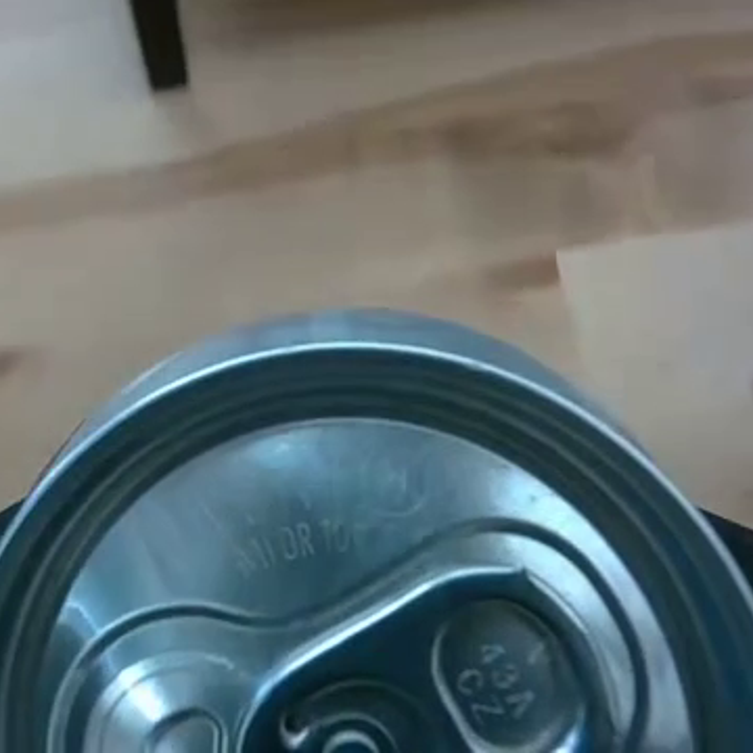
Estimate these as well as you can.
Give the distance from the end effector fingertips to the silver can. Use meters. approx. 0.046 m
